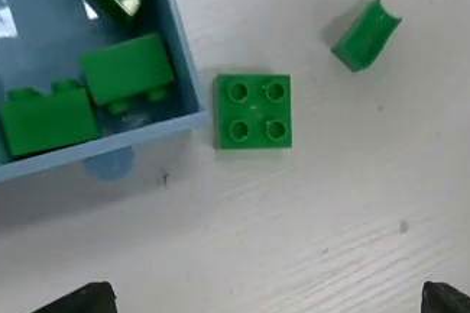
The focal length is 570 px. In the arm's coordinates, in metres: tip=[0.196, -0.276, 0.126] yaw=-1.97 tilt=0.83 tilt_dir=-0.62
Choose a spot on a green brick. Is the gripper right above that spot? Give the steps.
Green brick: at (255, 102)
Spot straight below the gripper: (213, 246)
Gap right in the picture ≈ 0.016 m
Gap up in the picture ≈ 0.063 m
Picture right, in the arm's axes = (cos(yaw), sin(yaw)) = (cos(-1.97), sin(-1.97)) = (-0.389, -0.921)
Picture up, in the arm's axes = (-sin(yaw), cos(yaw)) = (0.921, -0.389)
Move = gap right × picture right + gap up × picture up = 0.016 × (-0.389, -0.921) + 0.063 × (0.921, -0.389) = (0.052, -0.039) m
Goal = tip + move = (0.196, -0.276) + (0.052, -0.039) = (0.248, -0.315) m
Length of the move = √(0.052² + (-0.039)²) = 0.065 m
Lined up (within 0.02 m)? 0.065 ≥ 0.02, so no
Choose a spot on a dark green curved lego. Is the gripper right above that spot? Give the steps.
Dark green curved lego: at (370, 32)
Spot straight below the gripper: (213, 246)
Gap right in the picture ≈ 0.071 m
Gap up in the picture ≈ 0.097 m
Picture right, in the arm's axes = (cos(yaw), sin(yaw)) = (cos(-1.97), sin(-1.97)) = (-0.389, -0.921)
Picture up, in the arm's axes = (-sin(yaw), cos(yaw)) = (0.921, -0.389)
Move = gap right × picture right + gap up × picture up = 0.071 × (-0.389, -0.921) + 0.097 × (0.921, -0.389) = (0.062, -0.103) m
Goal = tip + move = (0.196, -0.276) + (0.062, -0.103) = (0.258, -0.379) m
Length of the move = √(0.062² + (-0.103)²) = 0.120 m
Lined up (within 0.02 m)? 0.120 ≥ 0.02, so no
